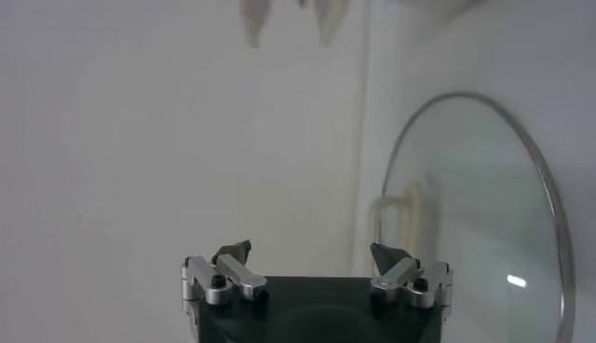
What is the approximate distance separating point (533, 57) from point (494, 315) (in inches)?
6.90

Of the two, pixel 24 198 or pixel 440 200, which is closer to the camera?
pixel 440 200

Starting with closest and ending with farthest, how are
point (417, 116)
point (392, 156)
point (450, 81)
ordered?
point (450, 81) < point (417, 116) < point (392, 156)

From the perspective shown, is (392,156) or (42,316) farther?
(42,316)

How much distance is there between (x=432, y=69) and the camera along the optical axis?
317 millimetres

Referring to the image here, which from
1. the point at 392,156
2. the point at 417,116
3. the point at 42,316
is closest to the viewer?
the point at 417,116

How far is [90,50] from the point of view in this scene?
1.676 feet

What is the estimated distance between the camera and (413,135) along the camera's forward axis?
34.9cm

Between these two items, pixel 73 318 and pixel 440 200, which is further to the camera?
pixel 73 318

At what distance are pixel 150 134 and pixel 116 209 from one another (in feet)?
0.494

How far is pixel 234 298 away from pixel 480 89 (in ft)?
0.773

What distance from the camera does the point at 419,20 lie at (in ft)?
1.150

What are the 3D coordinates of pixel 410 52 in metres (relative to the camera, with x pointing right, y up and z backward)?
(0.135, 0.147, -0.373)

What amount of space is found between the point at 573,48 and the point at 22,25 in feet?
2.320

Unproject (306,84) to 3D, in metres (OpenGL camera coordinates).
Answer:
(0.013, 0.159, -0.552)

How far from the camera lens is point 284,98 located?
0.553 m

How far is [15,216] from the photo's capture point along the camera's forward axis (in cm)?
53.3

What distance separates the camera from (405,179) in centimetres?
36.5

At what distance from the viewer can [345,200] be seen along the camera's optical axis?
58.0 cm

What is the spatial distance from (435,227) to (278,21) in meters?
0.433

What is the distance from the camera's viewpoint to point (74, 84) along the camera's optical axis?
51.5cm

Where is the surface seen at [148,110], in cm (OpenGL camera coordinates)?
(-26.8, 11.0, -54.0)

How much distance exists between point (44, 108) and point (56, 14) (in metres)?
0.156
